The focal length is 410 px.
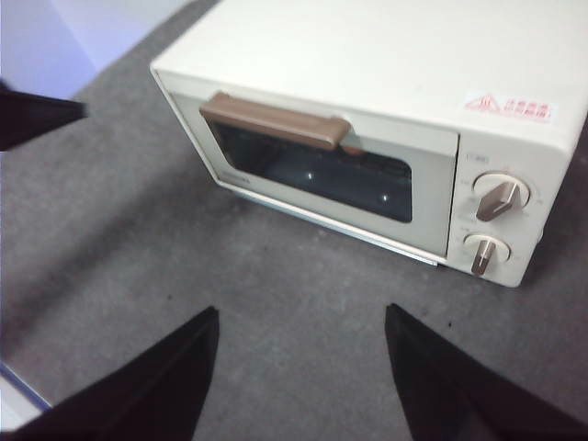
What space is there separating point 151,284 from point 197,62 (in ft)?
0.853

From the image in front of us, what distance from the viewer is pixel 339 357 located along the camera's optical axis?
1.295ft

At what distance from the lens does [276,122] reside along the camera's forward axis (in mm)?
329

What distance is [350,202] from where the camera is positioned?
0.420 metres

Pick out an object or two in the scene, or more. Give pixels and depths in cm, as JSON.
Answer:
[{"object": "oven", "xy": [368, 64], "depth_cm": 32.3}]

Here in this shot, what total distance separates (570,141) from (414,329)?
201 mm

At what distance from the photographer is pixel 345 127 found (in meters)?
0.312

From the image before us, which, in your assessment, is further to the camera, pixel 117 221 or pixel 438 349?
pixel 117 221

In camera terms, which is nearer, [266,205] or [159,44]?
[266,205]

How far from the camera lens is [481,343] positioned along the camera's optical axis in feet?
1.235

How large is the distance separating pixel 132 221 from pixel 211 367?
490mm

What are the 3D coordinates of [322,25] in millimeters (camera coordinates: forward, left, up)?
(373, -19, 174)

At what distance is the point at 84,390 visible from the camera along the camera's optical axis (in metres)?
0.077

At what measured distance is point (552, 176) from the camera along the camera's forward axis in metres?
0.257

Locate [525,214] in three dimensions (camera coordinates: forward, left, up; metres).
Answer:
(0.293, -0.157, 0.003)

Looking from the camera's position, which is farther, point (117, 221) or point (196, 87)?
point (117, 221)

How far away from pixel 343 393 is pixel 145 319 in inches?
9.17

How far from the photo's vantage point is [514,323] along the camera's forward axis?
0.381 meters
